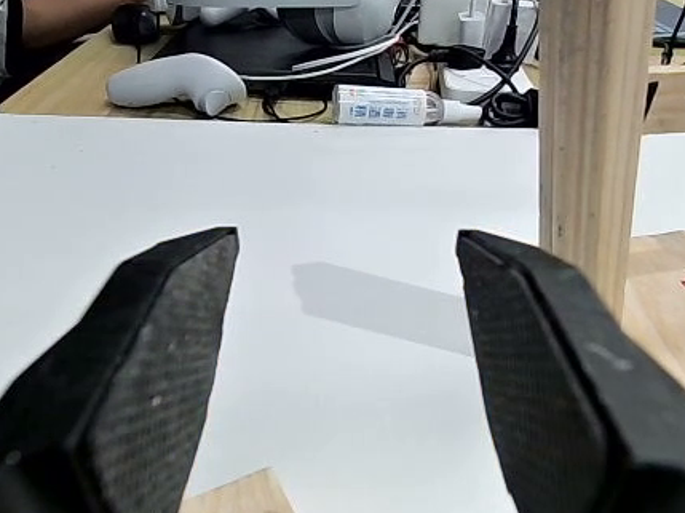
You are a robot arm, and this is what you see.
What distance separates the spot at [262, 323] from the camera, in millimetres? That's 255 mm.
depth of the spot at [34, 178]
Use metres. 0.349 m from the camera.
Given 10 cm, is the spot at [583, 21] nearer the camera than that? No
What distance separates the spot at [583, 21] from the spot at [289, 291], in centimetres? 18.9 cm
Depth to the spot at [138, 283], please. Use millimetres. That's 70 mm.
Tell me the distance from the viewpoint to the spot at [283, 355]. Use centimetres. Estimated at 24.0 cm.
